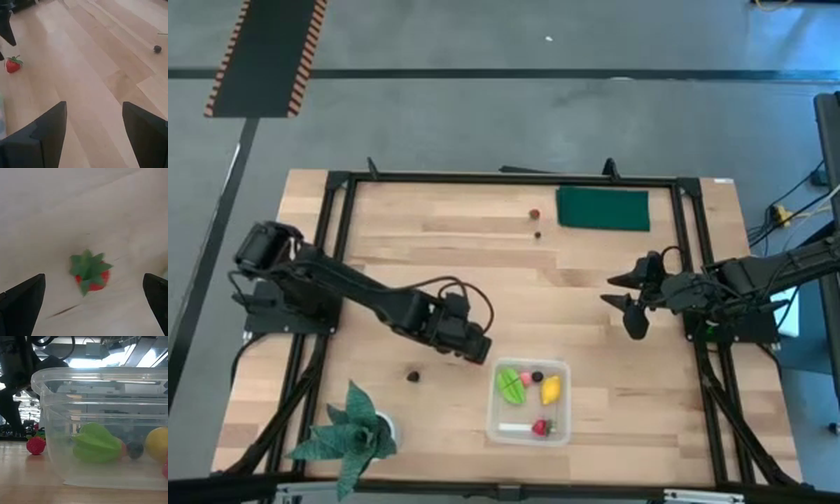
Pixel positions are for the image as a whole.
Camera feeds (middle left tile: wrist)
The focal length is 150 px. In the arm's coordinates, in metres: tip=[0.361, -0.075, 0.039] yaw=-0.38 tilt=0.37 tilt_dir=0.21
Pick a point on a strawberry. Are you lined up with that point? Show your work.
Strawberry: pixel (90, 273)
Going straight down, the gripper lands at: (74, 267)
Gap right in the image ≈ 0.013 m
Gap up in the image ≈ -0.005 m
Image right, in the arm's axes = (cos(yaw), sin(yaw)) = (cos(-0.38), sin(-0.38)) = (0.929, -0.371)
Image up, in the arm's axes = (-sin(yaw), cos(yaw)) = (0.371, 0.929)
Move = gap right × image right + gap up × image up = 0.013 × (0.929, -0.371) + (-0.005) × (0.371, 0.929) = (0.010, -0.009) m
Target = tip + move = (0.361, -0.075) + (0.010, -0.009) = (0.371, -0.084) m
Distance to move = √(0.010² + (-0.009)²) = 0.013 m
Lined up (within 0.02 m)? 0.013 < 0.02, so yes
